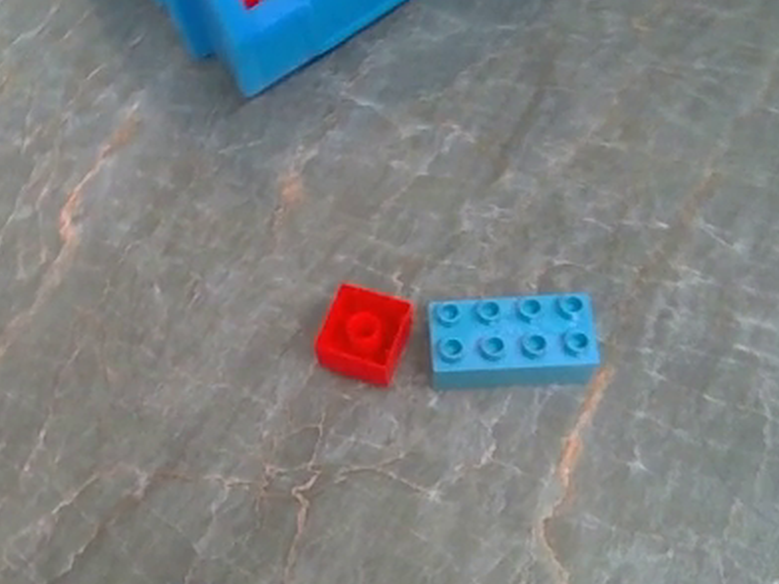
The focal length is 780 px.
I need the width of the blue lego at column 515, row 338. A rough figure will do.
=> 3 centimeters
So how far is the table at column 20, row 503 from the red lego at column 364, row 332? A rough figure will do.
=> 16 centimeters
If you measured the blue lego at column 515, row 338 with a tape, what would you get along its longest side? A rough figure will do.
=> 6 centimeters
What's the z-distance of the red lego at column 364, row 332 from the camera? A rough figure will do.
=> 33 centimeters
